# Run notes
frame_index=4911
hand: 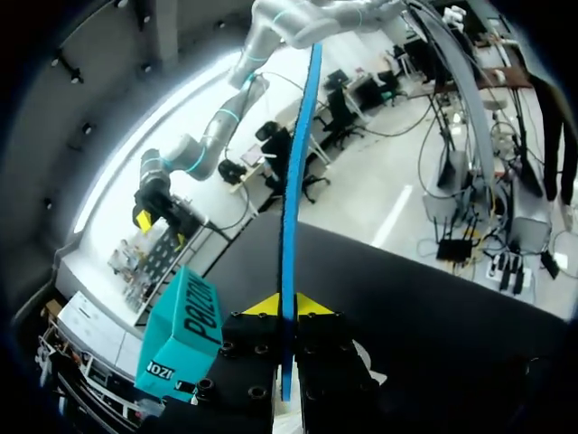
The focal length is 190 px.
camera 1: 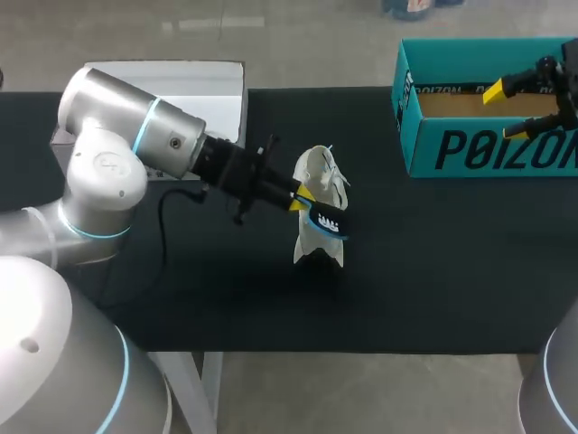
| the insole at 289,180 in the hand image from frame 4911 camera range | 0.09 m |
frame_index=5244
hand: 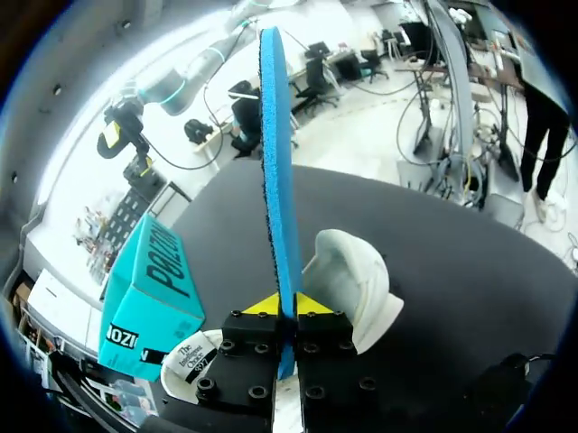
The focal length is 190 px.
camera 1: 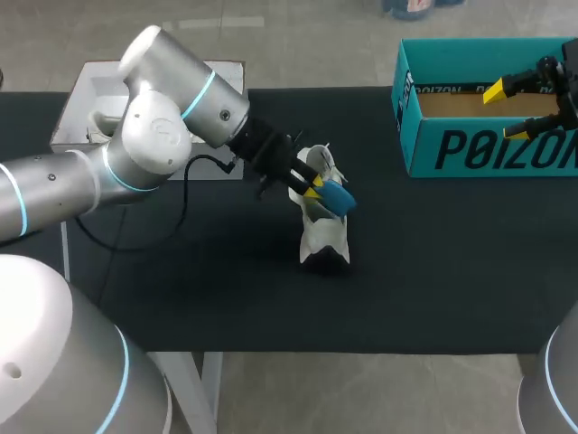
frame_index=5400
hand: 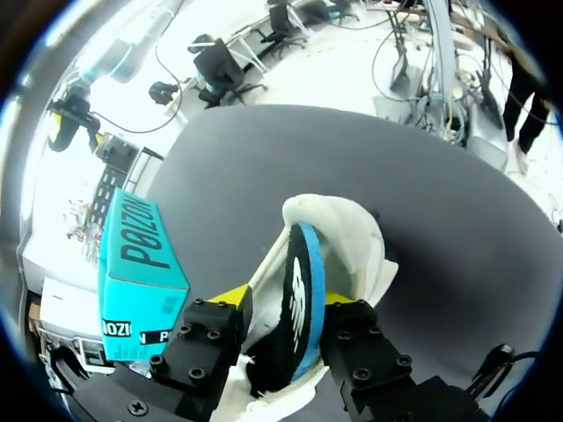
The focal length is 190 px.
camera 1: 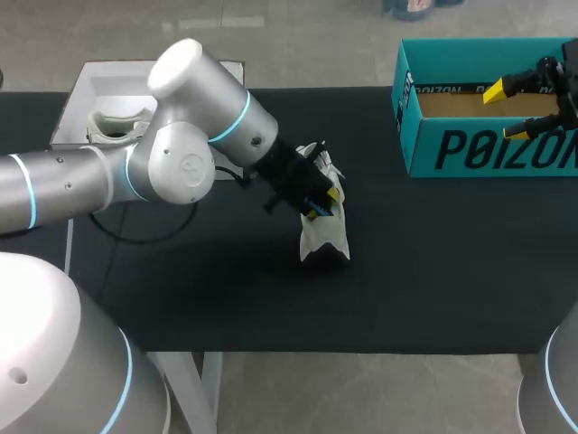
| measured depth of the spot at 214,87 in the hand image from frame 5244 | 2.31 m |
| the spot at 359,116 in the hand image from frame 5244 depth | 2.10 m |
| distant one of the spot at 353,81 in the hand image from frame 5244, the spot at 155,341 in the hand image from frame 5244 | The spot at 353,81 in the hand image from frame 5244 |
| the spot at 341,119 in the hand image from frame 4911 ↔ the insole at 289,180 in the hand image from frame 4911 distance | 3.26 m |
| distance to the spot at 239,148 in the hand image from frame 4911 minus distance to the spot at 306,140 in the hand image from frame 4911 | 2.88 m |
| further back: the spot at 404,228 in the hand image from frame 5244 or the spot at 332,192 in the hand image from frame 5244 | The spot at 332,192 in the hand image from frame 5244 |
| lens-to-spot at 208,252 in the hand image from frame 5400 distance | 0.29 m |
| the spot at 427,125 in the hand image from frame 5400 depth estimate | 0.67 m |
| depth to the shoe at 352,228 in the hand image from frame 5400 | 0.10 m |
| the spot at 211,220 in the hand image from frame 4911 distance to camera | 2.95 m |
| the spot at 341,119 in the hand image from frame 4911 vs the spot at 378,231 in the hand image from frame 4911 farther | The spot at 341,119 in the hand image from frame 4911 |
